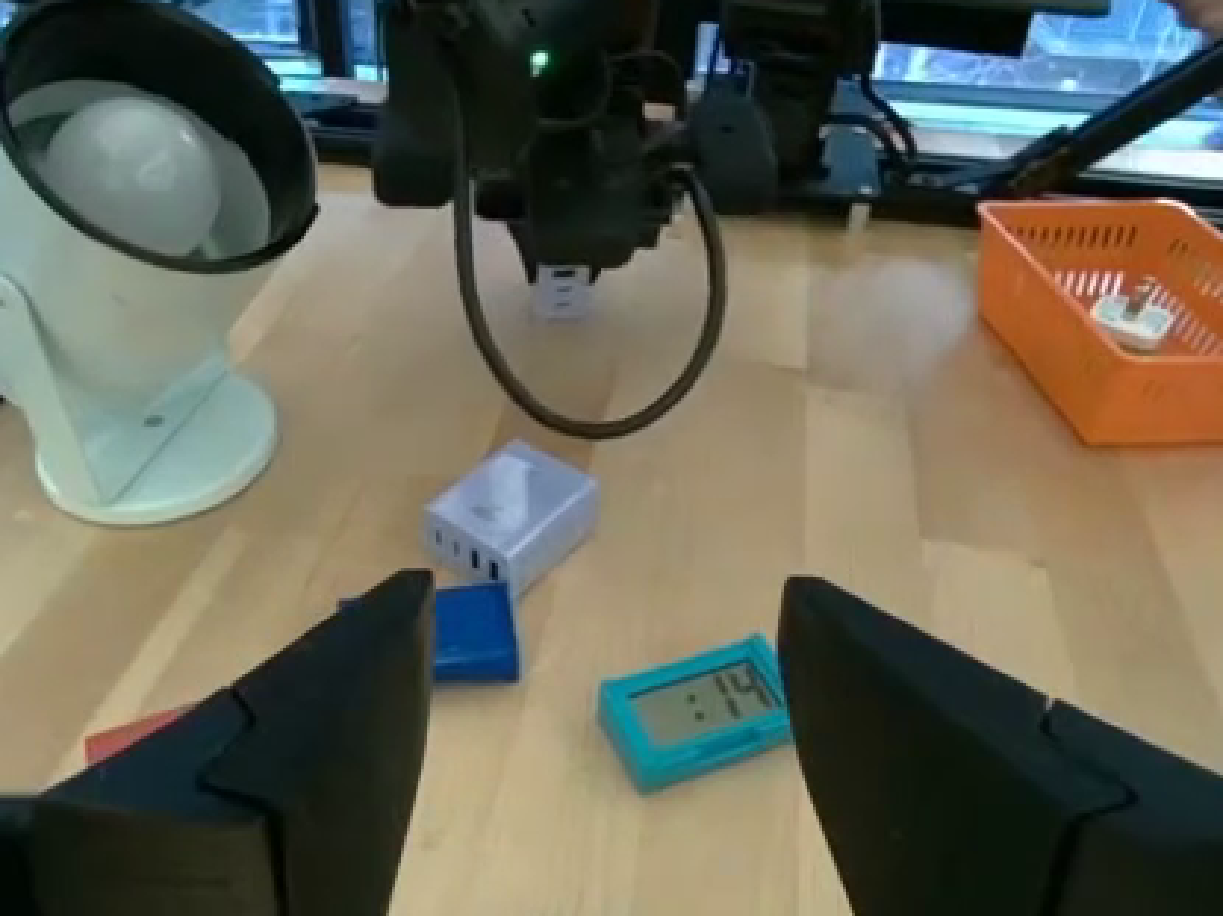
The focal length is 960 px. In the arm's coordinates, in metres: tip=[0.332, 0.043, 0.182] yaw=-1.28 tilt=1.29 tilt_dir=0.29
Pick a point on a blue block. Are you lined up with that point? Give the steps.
Blue block: at (475, 634)
Going straight down, the gripper lands: below the image
Gap right in the image ≈ -0.022 m
Gap up in the image ≈ 0.154 m
Image right, in the arm's axes = (cos(yaw), sin(yaw)) = (cos(-1.28), sin(-1.28)) = (0.287, -0.958)
Image up, in the arm's axes = (-sin(yaw), cos(yaw)) = (0.958, 0.287)
Move = gap right × image right + gap up × image up = -0.022 × (0.287, -0.958) + 0.154 × (0.958, 0.287) = (0.141, 0.065) m
New position = tip + move = (0.332, 0.043) + (0.141, 0.065) = (0.473, 0.108) m
Distance to move = √(0.141² + 0.065²) = 0.155 m
Lined up (within 0.02 m)? 0.155 ≥ 0.02, so no
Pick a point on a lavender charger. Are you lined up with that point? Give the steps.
Lavender charger: at (511, 511)
Going straight down, the gripper lands: below the image
Gap right in the image ≈ -0.010 m
Gap up in the image ≈ 0.205 m
Image right, in the arm's axes = (cos(yaw), sin(yaw)) = (cos(-1.28), sin(-1.28)) = (0.287, -0.958)
Image up, in the arm's axes = (-sin(yaw), cos(yaw)) = (0.958, 0.287)
Move = gap right × image right + gap up × image up = -0.010 × (0.287, -0.958) + 0.205 × (0.958, 0.287) = (0.194, 0.068) m
New position = tip + move = (0.332, 0.043) + (0.194, 0.068) = (0.526, 0.111) m
Distance to move = √(0.194² + 0.068²) = 0.206 m
Lined up (within 0.02 m)? 0.206 ≥ 0.02, so no
